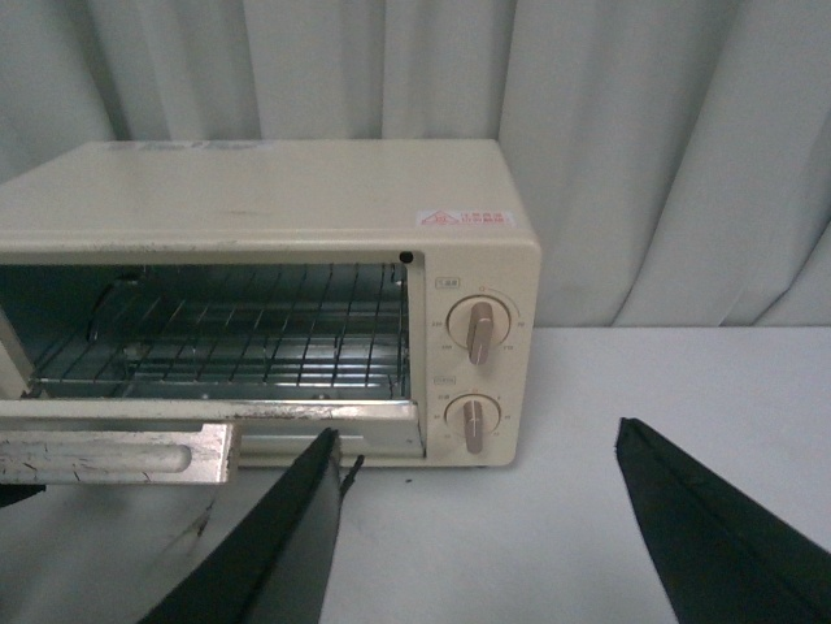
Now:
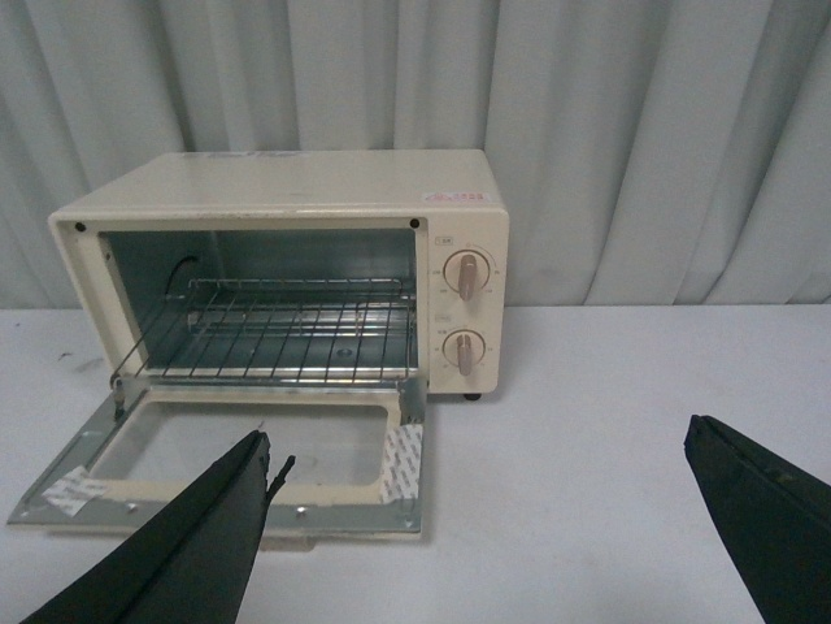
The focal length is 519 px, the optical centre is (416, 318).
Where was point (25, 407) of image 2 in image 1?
hidden
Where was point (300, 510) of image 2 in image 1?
hidden
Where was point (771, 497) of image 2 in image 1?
on the gripper
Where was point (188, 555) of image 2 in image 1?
on the gripper
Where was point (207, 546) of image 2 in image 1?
on the gripper
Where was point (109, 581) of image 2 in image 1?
on the gripper
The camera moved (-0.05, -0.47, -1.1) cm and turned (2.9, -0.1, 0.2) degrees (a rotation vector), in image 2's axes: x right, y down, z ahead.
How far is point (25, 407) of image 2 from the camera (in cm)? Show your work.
Match in image 1: hidden, so can't triangulate
Estimated depth ≈ 50.4 cm
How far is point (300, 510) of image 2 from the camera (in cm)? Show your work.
Match in image 1: hidden, so can't triangulate
Estimated depth ≈ 38.1 cm
